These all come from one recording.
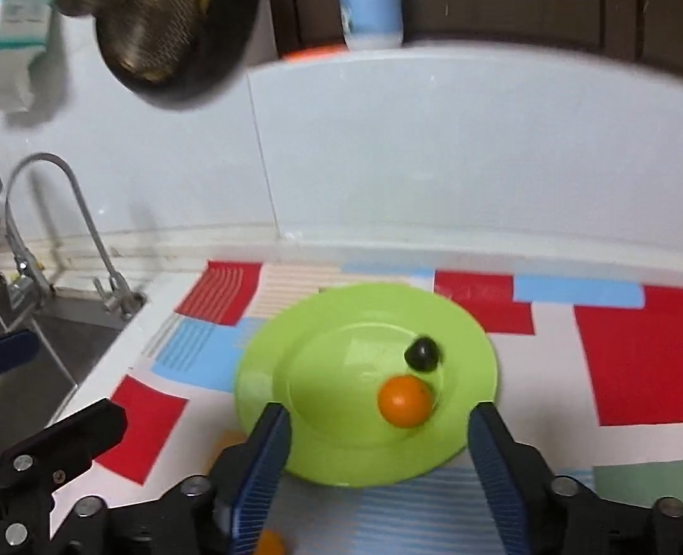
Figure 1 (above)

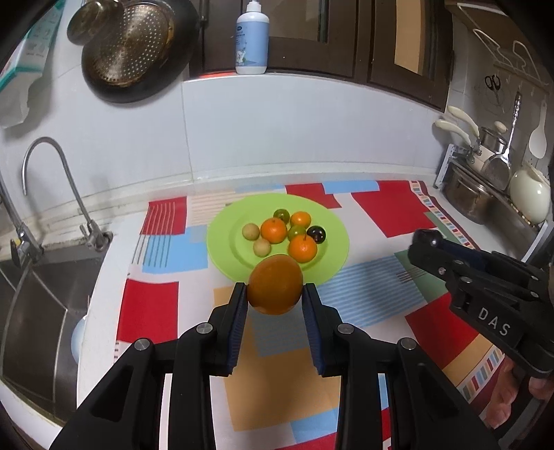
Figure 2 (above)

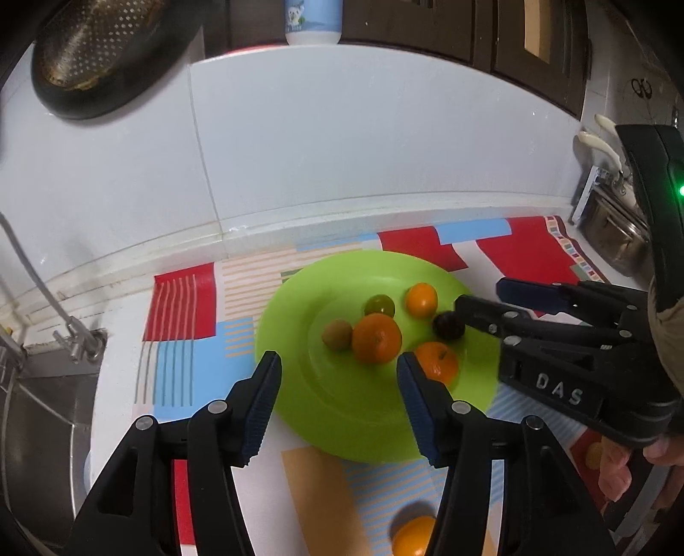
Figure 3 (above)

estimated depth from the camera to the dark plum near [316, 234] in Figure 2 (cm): 31.6
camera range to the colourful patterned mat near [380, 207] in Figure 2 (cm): 42.5
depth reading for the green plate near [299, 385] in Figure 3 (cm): 19.3
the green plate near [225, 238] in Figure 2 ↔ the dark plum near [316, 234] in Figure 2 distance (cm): 13.9
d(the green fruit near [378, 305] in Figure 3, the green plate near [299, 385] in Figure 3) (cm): 9.9
